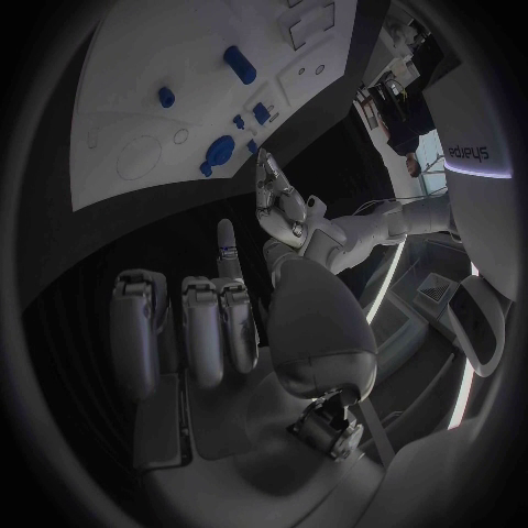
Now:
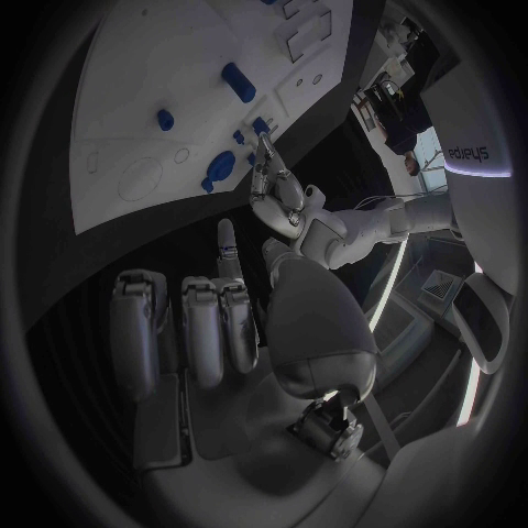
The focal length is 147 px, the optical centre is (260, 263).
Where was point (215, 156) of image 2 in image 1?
[214, 140]
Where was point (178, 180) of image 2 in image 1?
[177, 162]
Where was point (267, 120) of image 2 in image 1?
[268, 107]
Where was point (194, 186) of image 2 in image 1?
[192, 169]
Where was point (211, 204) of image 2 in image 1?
[209, 189]
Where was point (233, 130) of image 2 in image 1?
[234, 114]
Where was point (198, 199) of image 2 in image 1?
[196, 183]
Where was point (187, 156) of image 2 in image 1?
[186, 138]
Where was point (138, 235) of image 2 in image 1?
[134, 217]
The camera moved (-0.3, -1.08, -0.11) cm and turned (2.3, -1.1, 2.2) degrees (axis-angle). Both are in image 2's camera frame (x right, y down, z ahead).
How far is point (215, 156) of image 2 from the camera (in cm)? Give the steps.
In image 1: (214, 140)
Lens distortion: too large to triangulate
Depth ≈ 22.7 cm
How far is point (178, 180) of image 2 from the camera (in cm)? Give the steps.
In image 1: (177, 162)
Lens distortion: too large to triangulate
Depth ≈ 20.4 cm
